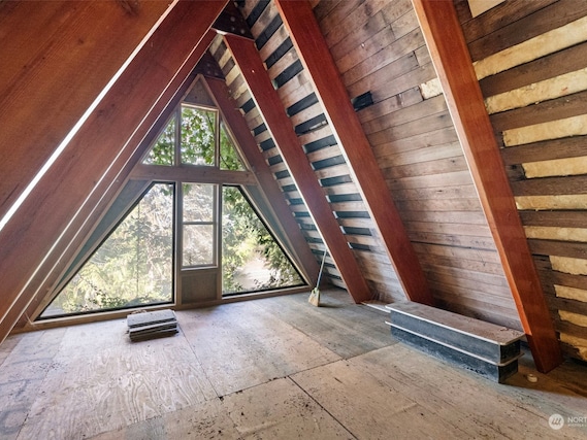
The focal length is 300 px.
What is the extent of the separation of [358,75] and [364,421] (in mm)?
2437

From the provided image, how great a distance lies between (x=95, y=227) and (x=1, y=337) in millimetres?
1370

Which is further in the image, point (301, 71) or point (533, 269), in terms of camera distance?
point (301, 71)

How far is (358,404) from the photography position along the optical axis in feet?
6.34

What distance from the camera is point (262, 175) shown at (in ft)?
14.2

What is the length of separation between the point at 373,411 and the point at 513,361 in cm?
120

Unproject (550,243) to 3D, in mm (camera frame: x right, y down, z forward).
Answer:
(1803, 167, 2060)

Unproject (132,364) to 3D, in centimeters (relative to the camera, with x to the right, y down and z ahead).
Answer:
(-137, 123, 252)

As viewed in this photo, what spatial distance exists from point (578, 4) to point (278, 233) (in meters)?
3.83

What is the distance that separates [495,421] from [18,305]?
371 cm

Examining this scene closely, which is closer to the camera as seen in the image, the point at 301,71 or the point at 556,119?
the point at 556,119

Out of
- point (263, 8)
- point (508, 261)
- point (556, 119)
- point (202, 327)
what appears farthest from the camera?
point (202, 327)

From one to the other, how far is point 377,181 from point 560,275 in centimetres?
153

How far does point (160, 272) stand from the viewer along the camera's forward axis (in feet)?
12.9

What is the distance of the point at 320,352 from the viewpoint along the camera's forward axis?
8.77ft

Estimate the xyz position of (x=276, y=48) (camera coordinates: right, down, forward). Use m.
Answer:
(-0.15, -1.56, 2.69)

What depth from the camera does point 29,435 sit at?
1.71 metres

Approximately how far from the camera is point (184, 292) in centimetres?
401

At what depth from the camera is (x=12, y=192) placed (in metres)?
0.59

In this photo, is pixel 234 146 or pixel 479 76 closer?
pixel 479 76

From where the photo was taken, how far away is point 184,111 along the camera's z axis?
4.02m

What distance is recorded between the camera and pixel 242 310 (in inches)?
155

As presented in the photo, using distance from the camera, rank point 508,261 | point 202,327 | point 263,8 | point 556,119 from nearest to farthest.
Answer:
point 556,119 → point 508,261 → point 263,8 → point 202,327
